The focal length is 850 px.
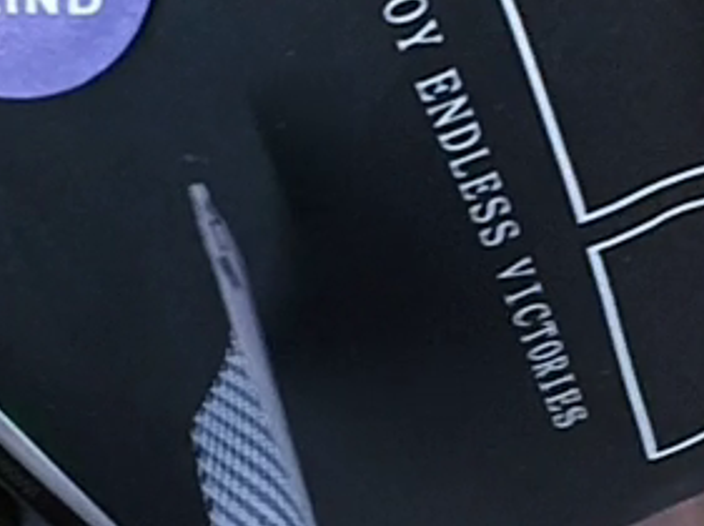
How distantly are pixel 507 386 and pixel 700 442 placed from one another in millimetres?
68

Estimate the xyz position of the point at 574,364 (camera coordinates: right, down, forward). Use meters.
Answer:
(0.052, 0.024, 0.193)

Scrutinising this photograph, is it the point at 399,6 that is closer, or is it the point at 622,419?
the point at 399,6

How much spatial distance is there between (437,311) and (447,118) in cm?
4.6

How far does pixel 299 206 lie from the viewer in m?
0.160

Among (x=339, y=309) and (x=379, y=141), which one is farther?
(x=339, y=309)

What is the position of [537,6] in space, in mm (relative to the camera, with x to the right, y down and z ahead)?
(32, -44, 139)

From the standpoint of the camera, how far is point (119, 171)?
0.151m

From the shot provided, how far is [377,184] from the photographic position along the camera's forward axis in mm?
159

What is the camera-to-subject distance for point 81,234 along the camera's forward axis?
0.159 meters

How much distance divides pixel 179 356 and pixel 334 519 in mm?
72

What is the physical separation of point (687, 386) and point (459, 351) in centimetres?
6.4

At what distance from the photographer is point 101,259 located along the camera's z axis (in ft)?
0.534

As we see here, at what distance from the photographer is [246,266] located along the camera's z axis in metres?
0.167

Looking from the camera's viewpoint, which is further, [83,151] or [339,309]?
[339,309]

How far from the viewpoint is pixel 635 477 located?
225 millimetres

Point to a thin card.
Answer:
(256, 519)

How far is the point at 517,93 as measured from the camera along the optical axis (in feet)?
0.490
